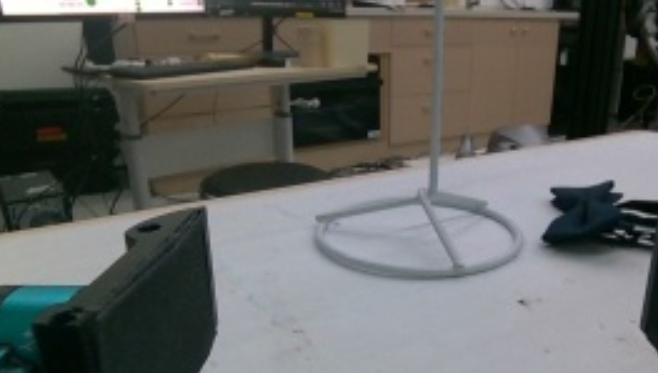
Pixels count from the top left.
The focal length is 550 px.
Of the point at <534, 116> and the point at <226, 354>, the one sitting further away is the point at <534, 116>.
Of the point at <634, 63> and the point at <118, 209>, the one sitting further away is the point at <634, 63>.
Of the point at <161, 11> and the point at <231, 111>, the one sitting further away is the point at <231, 111>.
